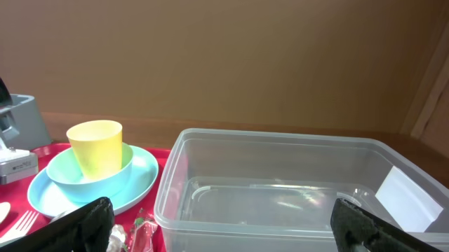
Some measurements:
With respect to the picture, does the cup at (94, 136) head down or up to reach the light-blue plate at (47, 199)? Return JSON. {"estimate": "down"}
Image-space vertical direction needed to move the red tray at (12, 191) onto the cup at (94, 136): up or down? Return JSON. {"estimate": "up"}
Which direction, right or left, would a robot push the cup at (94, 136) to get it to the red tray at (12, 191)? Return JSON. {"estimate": "left"}
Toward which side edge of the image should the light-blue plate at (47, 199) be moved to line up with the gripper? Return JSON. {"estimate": "right"}
